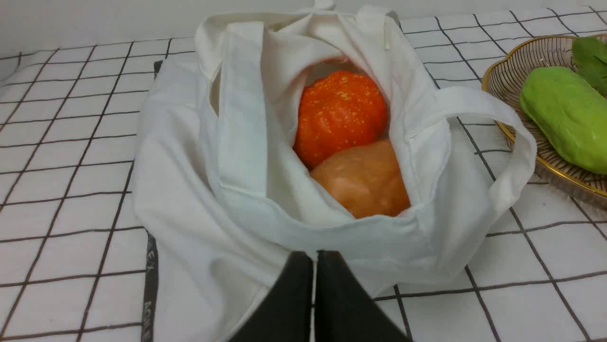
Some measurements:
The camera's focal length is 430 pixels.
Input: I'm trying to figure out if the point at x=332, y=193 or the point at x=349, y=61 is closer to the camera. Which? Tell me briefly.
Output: Should be the point at x=332, y=193.
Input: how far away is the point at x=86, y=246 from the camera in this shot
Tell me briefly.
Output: Depth: 0.292 meters.
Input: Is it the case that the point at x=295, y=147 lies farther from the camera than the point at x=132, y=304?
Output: Yes
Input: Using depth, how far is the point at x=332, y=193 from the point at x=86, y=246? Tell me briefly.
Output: Roughly 0.174 meters.
